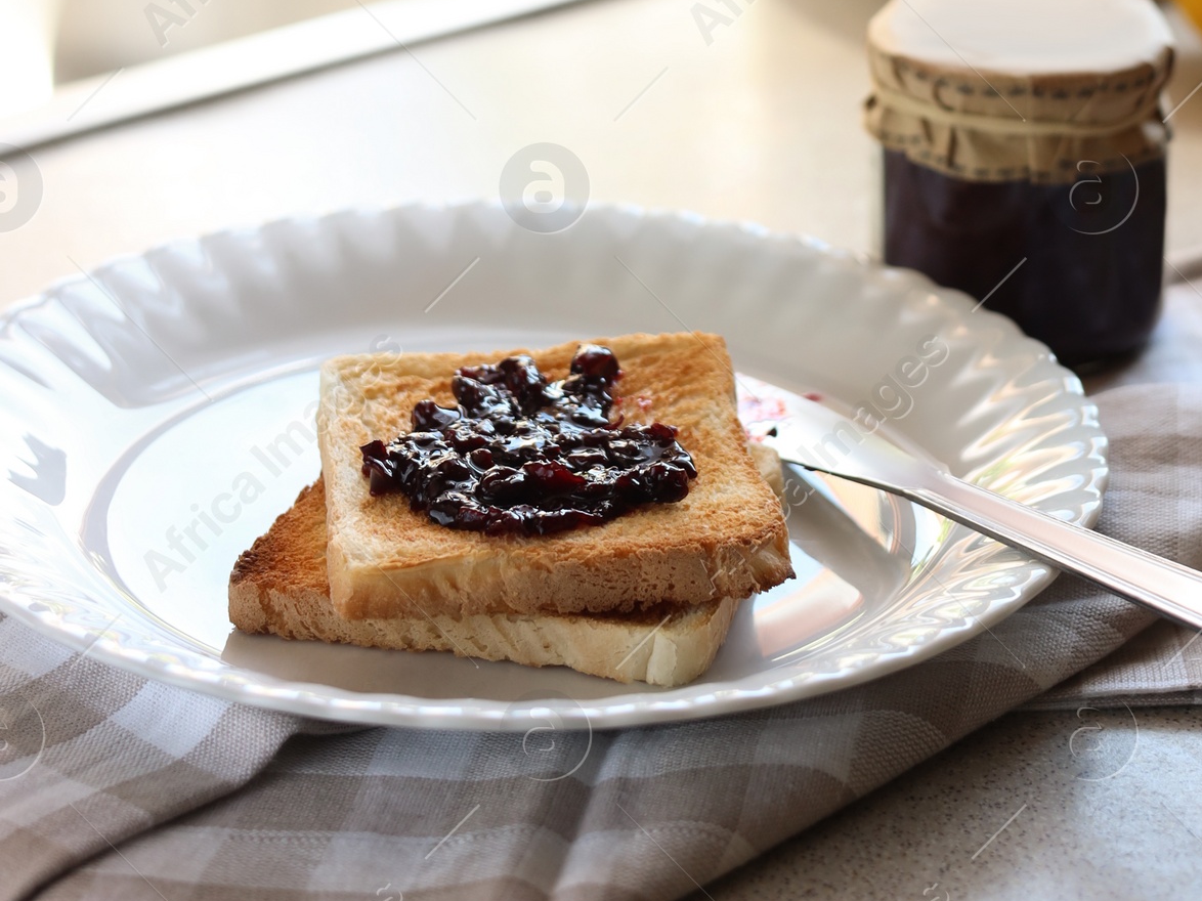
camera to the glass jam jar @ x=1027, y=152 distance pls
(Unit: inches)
33.3

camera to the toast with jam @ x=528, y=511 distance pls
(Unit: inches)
28.3

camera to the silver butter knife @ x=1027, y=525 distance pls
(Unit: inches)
29.0

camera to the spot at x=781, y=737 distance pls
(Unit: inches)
28.2

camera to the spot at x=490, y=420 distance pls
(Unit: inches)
29.7

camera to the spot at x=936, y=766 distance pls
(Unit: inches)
28.5

